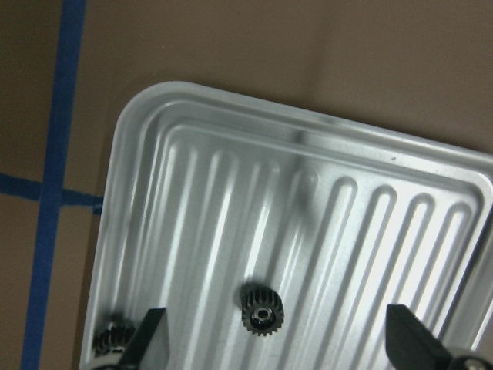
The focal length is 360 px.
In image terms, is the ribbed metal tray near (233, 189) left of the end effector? yep
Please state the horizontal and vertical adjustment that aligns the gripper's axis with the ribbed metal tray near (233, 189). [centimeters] 1.9 cm to the left / 5.4 cm up
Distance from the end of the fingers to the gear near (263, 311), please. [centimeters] 2.4 cm
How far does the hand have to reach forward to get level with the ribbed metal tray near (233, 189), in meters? 0.021 m
